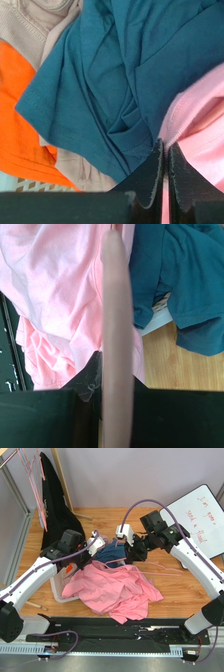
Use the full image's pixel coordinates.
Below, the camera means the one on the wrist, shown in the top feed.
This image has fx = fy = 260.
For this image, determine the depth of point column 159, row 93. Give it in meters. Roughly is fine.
It's roughly 0.22 m from the lens.
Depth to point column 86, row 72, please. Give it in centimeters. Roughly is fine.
I'd estimate 21 cm.
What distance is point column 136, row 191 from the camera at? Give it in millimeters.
Its depth is about 79 mm.
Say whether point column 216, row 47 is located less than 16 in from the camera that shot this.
yes
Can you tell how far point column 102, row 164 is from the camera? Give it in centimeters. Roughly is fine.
Roughly 25 cm from the viewpoint.
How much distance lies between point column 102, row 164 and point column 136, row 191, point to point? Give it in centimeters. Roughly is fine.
17 cm
